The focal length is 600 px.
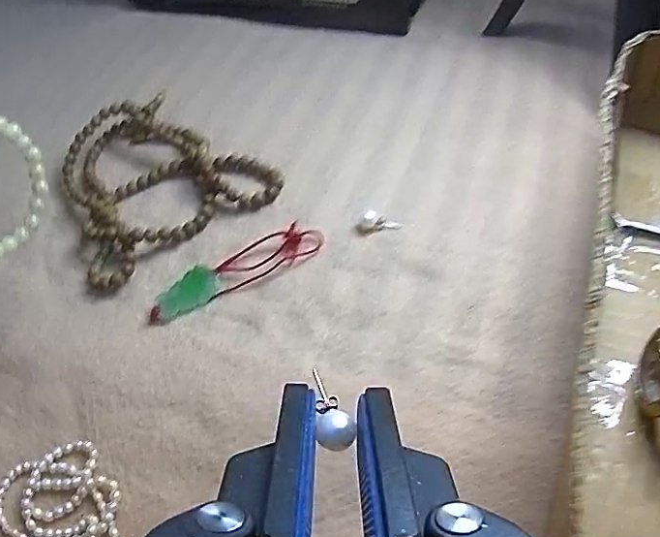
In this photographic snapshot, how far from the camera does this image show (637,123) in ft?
0.958

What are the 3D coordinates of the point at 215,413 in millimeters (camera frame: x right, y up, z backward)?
(-45, -57, -225)

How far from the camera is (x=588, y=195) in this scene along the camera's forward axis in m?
0.277

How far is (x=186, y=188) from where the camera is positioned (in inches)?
11.92

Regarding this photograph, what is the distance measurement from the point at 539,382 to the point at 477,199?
0.325ft

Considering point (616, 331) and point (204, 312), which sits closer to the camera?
point (616, 331)

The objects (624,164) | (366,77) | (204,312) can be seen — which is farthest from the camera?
(366,77)

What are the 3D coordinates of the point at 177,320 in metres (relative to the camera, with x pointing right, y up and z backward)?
(-0.066, -0.023, -0.253)

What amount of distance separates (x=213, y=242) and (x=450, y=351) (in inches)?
4.76

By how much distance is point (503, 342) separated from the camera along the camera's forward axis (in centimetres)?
23.2

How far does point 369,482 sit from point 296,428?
0.056 feet

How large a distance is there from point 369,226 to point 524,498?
138 mm

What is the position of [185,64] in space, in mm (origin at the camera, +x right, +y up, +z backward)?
(-97, 136, -374)

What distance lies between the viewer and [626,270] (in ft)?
0.785

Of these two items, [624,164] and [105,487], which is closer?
[105,487]

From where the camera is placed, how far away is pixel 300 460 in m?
0.092

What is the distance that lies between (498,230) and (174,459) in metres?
0.173

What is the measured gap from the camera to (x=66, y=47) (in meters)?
0.411

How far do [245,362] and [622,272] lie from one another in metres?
0.166

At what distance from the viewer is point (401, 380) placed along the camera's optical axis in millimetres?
227

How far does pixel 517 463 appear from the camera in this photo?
20.1cm

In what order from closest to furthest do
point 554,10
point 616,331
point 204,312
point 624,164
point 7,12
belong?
1. point 616,331
2. point 204,312
3. point 624,164
4. point 554,10
5. point 7,12

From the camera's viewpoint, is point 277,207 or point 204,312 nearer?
point 204,312
